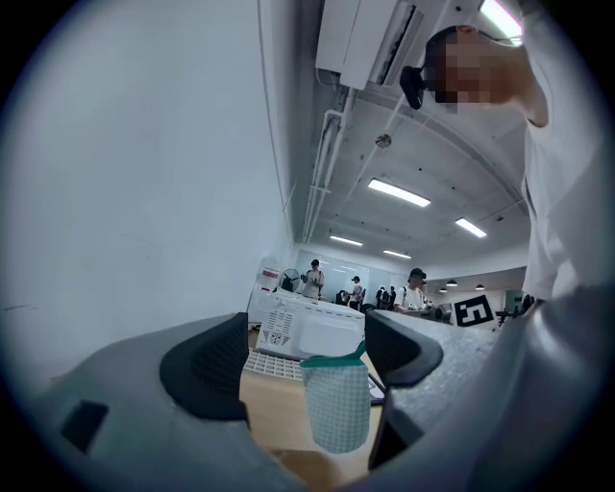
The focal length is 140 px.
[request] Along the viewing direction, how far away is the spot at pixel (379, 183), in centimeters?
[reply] About 212.6 cm from the camera.
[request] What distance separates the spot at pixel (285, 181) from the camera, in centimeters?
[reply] Its depth is about 199.5 cm.
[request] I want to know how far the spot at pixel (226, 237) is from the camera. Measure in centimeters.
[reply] Maybe 88.2 cm.
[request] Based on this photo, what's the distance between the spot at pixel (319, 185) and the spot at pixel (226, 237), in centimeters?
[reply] Around 210.0 cm.
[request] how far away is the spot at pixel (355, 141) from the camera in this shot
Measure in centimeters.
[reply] Approximately 232.3 cm.
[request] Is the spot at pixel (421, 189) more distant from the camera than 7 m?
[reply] No
